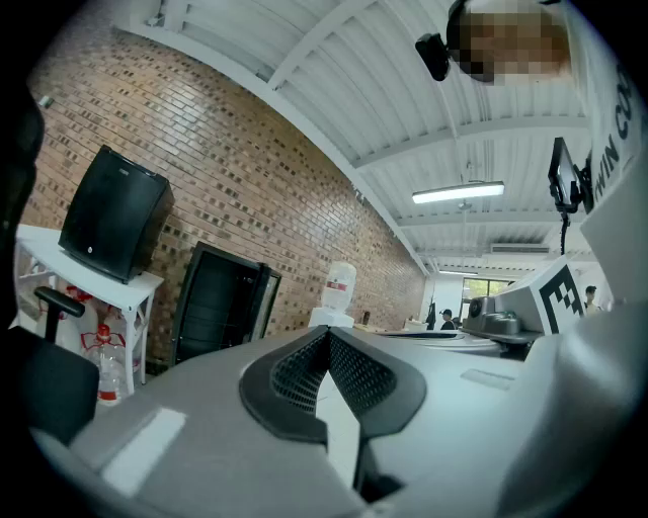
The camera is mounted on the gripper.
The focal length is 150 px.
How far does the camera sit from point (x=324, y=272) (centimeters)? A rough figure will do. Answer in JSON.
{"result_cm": 157}
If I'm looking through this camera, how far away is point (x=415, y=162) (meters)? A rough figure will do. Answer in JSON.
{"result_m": 1.64}
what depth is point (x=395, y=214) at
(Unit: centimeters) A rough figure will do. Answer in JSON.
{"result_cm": 286}
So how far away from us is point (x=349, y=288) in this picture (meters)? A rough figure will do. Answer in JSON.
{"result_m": 1.28}
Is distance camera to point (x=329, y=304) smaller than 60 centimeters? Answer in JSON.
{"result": false}
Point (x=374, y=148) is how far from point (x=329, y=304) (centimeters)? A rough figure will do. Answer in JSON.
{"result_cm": 192}
